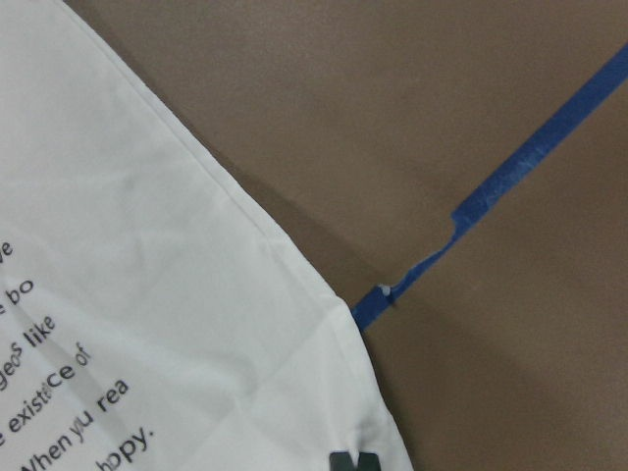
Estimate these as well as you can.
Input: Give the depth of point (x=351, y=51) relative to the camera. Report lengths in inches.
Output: 8.0 inches
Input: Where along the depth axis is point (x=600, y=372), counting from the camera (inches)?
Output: 6.9 inches
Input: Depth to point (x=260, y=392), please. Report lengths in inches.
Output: 7.7 inches
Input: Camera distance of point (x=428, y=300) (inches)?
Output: 7.4 inches
